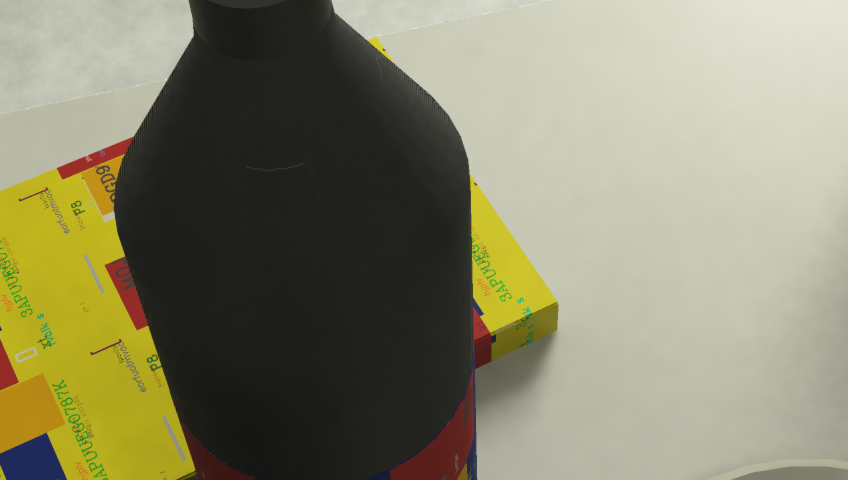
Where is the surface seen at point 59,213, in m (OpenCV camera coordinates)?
(-0.149, -0.011, 0.662)

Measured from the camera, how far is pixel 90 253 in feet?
2.132

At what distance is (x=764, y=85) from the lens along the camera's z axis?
0.713 m

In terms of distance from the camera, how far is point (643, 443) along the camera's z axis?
0.614m

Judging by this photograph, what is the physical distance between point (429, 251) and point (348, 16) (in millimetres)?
1347

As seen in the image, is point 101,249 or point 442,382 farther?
point 101,249

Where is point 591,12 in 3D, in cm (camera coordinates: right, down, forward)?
(7.7, -10.4, 74.2)

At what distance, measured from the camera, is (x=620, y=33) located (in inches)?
28.90

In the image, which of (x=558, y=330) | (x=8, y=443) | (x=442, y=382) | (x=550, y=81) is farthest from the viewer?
(x=550, y=81)

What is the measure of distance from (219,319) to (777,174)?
37.0cm

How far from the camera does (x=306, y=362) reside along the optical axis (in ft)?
1.259

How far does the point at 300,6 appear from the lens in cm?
33.1

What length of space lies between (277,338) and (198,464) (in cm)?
10.7

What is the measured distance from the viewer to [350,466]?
1.411 feet

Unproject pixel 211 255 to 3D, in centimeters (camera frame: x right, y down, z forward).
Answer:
(-4.8, 0.4, 36.8)

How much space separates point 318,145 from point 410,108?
3.3 cm

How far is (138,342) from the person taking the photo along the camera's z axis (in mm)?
625

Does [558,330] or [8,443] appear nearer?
[8,443]

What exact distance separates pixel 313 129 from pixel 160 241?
0.050 m

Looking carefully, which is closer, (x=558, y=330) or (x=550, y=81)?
(x=558, y=330)

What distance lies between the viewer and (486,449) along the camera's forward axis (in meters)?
0.615

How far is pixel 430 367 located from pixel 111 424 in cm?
22.7

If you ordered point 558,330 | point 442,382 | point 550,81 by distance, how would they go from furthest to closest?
point 550,81 → point 558,330 → point 442,382
